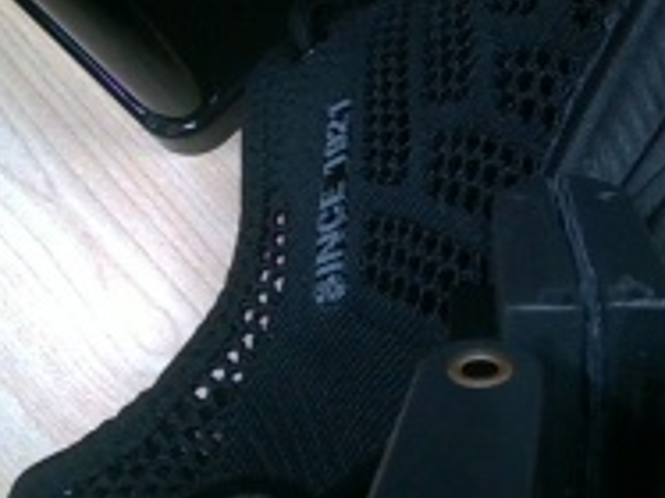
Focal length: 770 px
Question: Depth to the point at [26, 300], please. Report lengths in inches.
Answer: 8.4

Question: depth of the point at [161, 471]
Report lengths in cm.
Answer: 14.9

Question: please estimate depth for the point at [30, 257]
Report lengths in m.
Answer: 0.216

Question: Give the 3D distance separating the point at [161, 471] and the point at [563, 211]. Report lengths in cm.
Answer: 9.2

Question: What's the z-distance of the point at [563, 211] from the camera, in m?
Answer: 0.092

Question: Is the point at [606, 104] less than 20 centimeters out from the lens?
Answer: yep

